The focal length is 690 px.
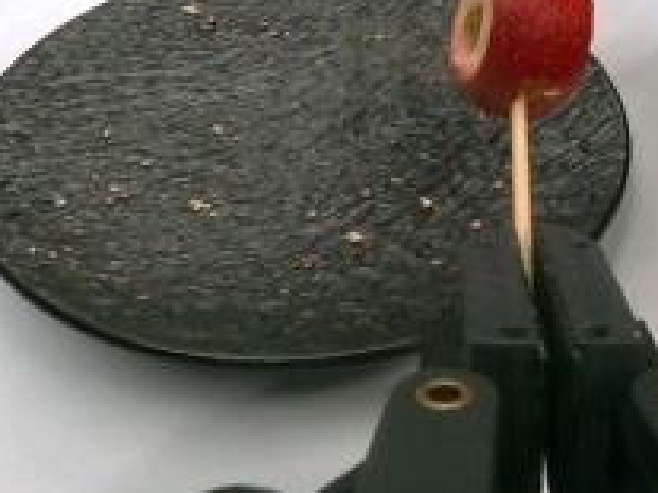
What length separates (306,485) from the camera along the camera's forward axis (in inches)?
6.61

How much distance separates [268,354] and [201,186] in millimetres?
80

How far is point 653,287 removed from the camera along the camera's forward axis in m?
0.20

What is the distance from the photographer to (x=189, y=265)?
199mm

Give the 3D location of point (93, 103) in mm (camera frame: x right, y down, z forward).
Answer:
(-78, -49, 251)

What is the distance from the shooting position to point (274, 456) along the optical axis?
174 mm

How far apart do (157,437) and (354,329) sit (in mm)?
56

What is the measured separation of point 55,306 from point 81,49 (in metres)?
0.12

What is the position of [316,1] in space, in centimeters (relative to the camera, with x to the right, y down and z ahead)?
(-0.4, -10.3, 29.5)

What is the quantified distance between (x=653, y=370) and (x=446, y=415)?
23 millimetres

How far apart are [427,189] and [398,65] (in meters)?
0.07

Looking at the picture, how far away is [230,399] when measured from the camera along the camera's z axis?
0.19 metres

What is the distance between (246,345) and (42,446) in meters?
0.06

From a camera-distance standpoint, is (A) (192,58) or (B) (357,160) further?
(A) (192,58)

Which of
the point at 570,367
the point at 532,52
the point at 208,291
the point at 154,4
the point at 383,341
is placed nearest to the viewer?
the point at 570,367

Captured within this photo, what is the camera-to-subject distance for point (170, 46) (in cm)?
27.6

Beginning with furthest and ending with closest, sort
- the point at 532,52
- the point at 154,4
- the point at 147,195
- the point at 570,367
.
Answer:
the point at 154,4 → the point at 147,195 → the point at 532,52 → the point at 570,367

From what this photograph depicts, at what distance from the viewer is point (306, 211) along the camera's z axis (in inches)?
8.56

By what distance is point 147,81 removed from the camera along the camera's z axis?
26.3 centimetres

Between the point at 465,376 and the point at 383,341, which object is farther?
the point at 383,341

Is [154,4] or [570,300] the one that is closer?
[570,300]

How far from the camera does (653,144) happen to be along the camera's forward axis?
0.802 ft

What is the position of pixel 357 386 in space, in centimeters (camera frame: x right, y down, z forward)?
(0.8, 3.7, 18.5)
